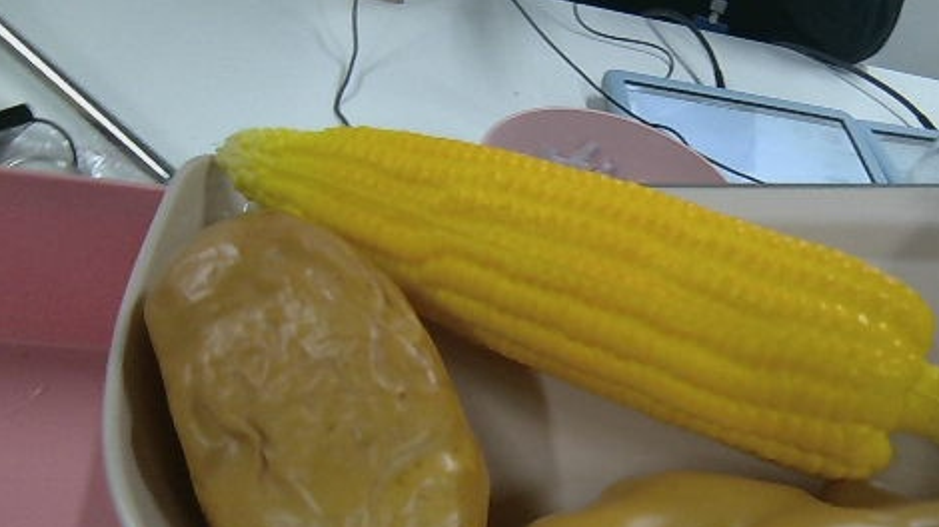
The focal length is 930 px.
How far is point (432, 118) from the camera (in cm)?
87.8
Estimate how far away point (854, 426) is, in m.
0.181
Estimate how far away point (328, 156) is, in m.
0.203
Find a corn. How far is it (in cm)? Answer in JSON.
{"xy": [764, 340], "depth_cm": 18.0}
